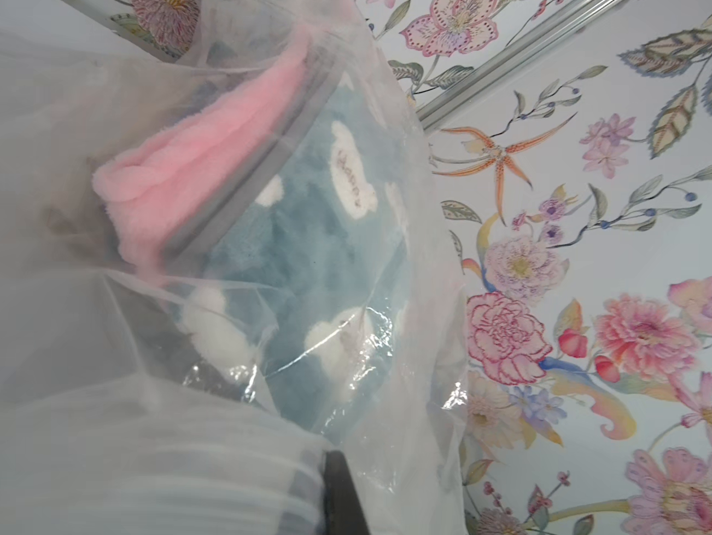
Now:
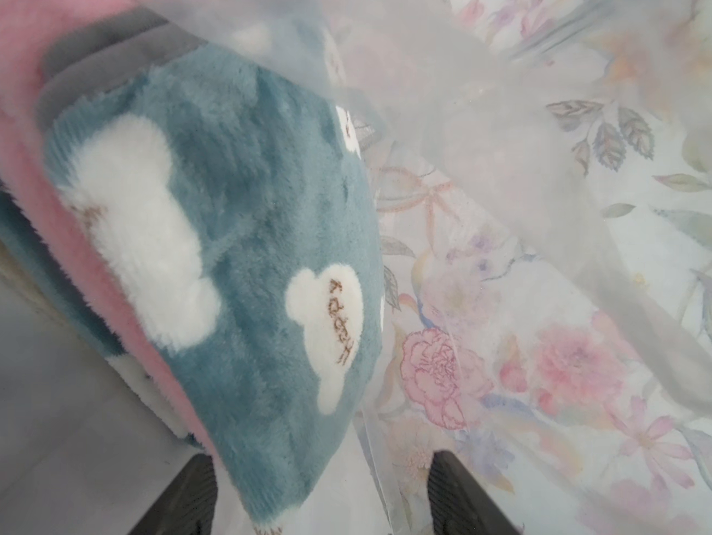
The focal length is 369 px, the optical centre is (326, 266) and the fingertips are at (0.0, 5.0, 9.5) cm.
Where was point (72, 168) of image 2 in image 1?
[180, 317]
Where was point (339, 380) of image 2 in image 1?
[352, 383]
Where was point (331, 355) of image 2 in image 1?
[343, 368]
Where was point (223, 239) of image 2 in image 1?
[258, 326]
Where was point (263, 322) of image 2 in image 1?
[290, 360]
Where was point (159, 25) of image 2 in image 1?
[213, 208]
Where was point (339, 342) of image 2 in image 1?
[350, 359]
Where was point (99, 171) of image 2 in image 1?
[191, 316]
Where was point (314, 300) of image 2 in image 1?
[327, 338]
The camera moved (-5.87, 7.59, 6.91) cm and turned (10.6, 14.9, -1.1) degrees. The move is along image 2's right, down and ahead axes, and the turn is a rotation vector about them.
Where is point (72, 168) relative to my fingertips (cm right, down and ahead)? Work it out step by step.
In image 1: (180, 317)
Lens distortion: small
Corrected for the turn = (180, 317) rotated by (-10.6, -14.9, 1.1) degrees = (40, 400)
Shift in y = 400 - 168 = 232 px
Pixels from centre = 400 - 266 = 134 px
Depth = (focal length · move down - pixels from centre · move ahead) / shift = (369 · 7.59 - 134 · 6.91) / 232 = (2800.71 - 925.94) / 232 = 1874.77 / 232 = 8.1 cm
Right of the camera ≈ -5.6 cm
Down from the camera ≈ -2.0 cm
Offset = (right, down, depth) - fingertips = (-5.6, -2.0, 8.1) - (0.0, 5.0, 9.5) = (-5.6, -7.0, -1.4) cm
Would closing now pinch that exact spot? no
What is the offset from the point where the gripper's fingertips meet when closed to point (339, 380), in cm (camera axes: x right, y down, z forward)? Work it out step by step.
In image 1: (352, 383)
Lens distortion: small
Corrected for the turn = (352, 383) rotated by (-10.6, -14.9, 1.1) degrees = (250, 467)
Shift in x = 250 - 339 = -89 px
Pixels from centre = 250 - 326 = -76 px
Depth = (focal length · move right - pixels from centre · move ahead) / shift = (369 · (-5.87) - (-76) · 6.91) / (-89) = (-2166.03 - (-525.16)) / (-89) = -1640.87 / (-89) = 18.4 cm
Right of the camera ≈ 0.7 cm
Down from the camera ≈ 5.3 cm
Offset = (right, down, depth) - fingertips = (0.7, 5.3, 18.4) - (0.0, 5.0, 9.5) = (0.7, 0.3, 8.9) cm
Would closing now pinch that exact spot? no
